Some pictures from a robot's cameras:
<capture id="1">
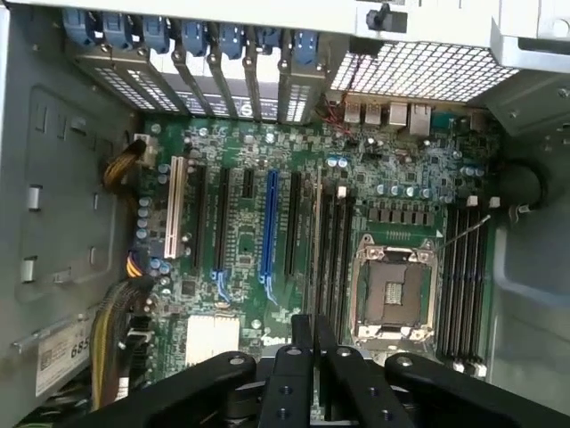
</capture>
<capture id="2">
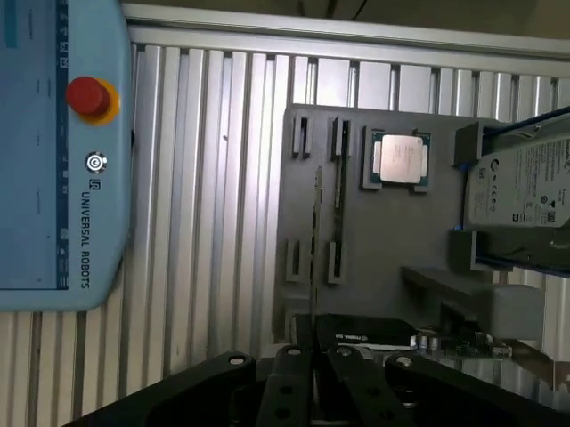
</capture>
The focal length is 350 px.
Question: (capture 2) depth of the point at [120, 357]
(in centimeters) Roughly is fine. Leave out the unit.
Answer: 32

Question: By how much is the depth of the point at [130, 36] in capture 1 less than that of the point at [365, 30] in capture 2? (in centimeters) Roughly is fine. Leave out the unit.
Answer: 14

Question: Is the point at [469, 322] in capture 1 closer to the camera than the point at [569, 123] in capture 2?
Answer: No

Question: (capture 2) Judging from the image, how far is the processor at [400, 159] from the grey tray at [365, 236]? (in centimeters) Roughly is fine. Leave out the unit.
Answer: 8

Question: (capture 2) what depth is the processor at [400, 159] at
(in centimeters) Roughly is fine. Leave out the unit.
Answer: 31

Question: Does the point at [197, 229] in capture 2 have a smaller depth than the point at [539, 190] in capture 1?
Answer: No

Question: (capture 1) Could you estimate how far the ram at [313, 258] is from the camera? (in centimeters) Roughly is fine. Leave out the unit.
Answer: 31

